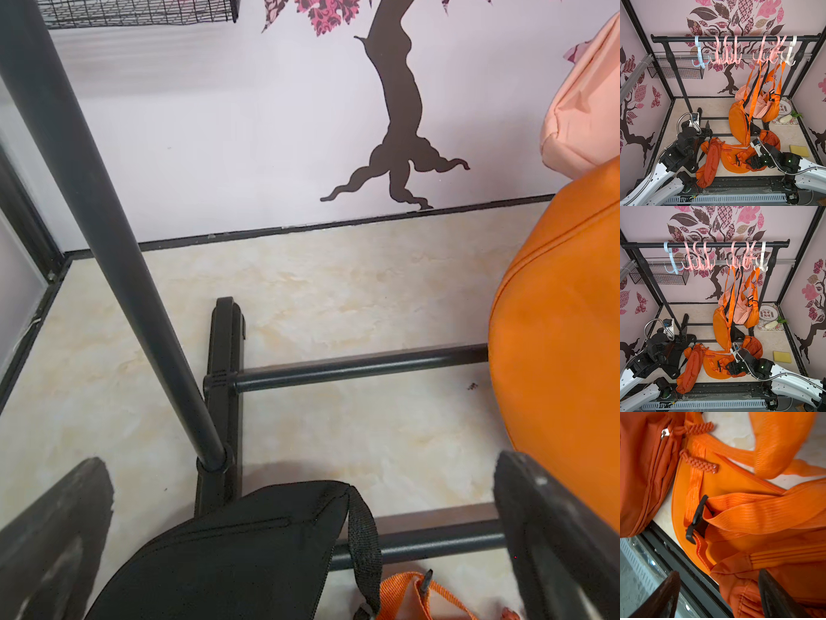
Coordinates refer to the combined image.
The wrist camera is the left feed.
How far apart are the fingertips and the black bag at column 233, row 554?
26.2 cm
